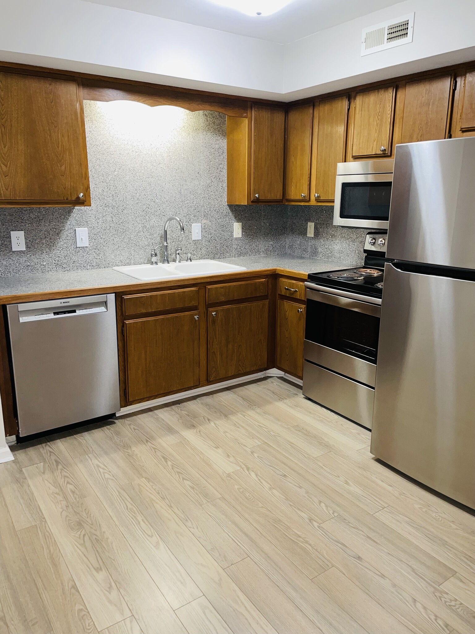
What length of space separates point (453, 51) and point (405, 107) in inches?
17.0

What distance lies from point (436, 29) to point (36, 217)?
251 centimetres

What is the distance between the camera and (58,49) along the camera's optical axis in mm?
2467

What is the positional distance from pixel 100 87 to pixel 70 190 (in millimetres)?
672

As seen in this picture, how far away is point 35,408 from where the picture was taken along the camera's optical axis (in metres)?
2.60

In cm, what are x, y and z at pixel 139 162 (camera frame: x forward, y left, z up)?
(327, 69, 108)

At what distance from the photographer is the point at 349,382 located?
9.50 feet

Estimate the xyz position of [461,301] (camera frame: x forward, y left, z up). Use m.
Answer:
(2.01, -0.97, 0.07)

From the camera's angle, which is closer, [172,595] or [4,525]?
[172,595]

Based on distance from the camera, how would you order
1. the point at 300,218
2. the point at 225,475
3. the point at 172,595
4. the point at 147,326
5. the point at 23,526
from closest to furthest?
1. the point at 172,595
2. the point at 23,526
3. the point at 225,475
4. the point at 147,326
5. the point at 300,218

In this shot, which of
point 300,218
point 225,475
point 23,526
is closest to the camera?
point 23,526

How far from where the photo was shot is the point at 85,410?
110 inches

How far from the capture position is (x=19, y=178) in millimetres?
2590

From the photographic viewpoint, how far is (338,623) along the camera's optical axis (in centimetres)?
157

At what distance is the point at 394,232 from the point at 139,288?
1.49 meters

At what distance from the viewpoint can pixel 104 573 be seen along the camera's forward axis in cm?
177

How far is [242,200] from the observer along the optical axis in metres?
3.60

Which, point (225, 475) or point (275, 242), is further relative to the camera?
point (275, 242)

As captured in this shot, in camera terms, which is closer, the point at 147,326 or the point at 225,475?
the point at 225,475

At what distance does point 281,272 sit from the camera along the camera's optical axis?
11.2 ft

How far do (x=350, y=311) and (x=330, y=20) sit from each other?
5.81 ft

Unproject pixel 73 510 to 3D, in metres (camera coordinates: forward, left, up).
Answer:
(2.12, 0.75, -0.88)

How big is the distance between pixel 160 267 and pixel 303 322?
3.64 feet
